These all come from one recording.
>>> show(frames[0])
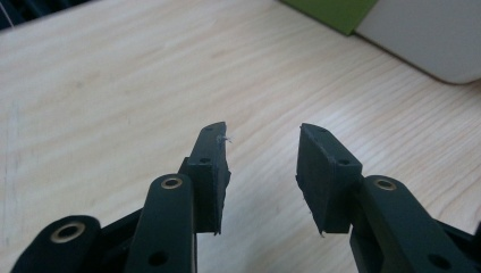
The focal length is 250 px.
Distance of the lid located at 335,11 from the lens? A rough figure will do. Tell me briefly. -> Looks like 23 centimeters.
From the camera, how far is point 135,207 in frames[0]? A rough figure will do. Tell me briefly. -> Around 16 centimeters.
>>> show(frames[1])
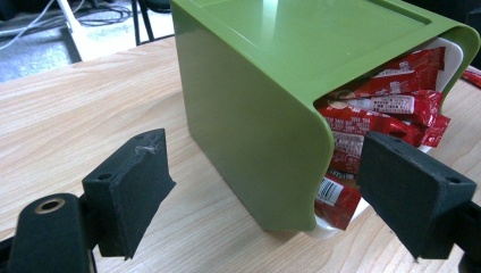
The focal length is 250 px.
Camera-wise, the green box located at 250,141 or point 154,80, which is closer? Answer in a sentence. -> The green box located at 250,141 is nearer the lens.
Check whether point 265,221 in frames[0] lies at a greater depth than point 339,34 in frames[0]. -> no
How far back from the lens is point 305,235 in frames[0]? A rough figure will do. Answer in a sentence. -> The camera is 14 centimeters from point 305,235 in frames[0].
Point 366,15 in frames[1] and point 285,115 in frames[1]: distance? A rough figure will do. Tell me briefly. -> Looks like 11 centimeters.
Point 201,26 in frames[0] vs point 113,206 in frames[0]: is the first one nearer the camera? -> no
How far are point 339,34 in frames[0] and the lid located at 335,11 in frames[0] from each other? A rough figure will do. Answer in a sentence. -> I get 2 centimeters.
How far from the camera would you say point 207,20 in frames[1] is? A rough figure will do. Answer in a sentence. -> That's 12 centimeters.
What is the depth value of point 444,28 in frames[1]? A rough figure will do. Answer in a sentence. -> I'd say 14 centimeters.
